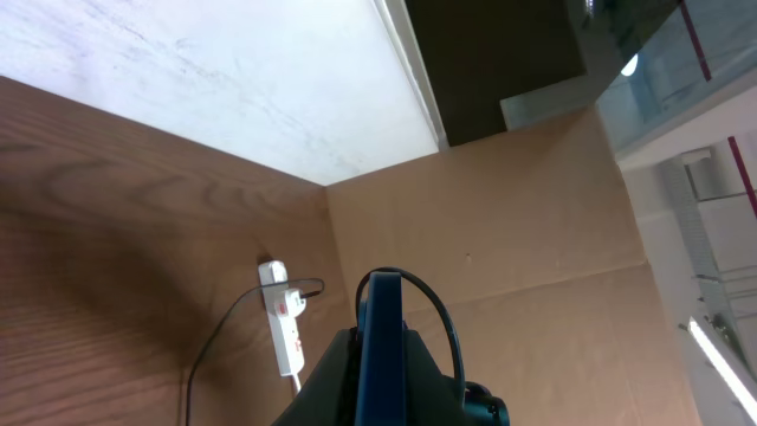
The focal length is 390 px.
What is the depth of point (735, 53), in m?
2.262
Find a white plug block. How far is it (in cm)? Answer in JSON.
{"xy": [272, 271], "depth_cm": 70.6}
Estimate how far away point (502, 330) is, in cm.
97.7
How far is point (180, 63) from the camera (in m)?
0.416
